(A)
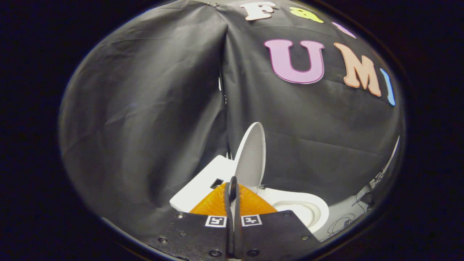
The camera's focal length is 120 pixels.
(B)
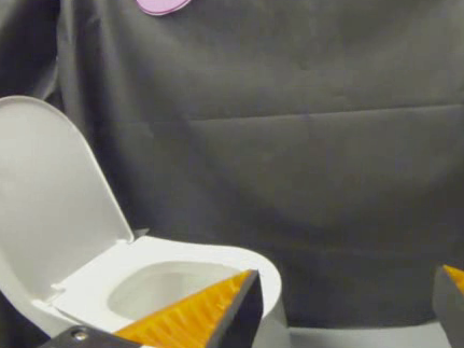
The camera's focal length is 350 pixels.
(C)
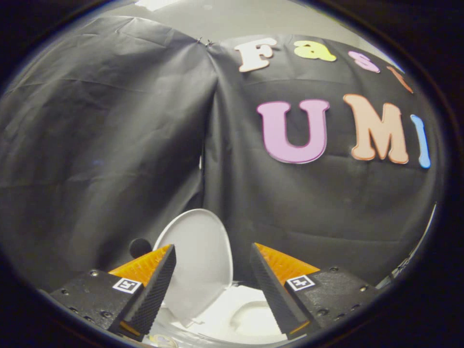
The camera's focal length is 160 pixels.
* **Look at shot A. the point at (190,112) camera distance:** 45.5 cm
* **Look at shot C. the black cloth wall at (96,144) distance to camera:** 35.7 cm
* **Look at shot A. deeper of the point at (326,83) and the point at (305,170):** the point at (305,170)
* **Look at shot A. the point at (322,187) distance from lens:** 53.7 cm
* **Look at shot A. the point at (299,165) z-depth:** 58.8 cm
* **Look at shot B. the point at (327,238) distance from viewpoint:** 78.7 cm
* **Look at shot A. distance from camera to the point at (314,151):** 52.6 cm
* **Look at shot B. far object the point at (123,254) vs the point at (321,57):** the point at (123,254)
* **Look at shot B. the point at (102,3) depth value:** 87.0 cm
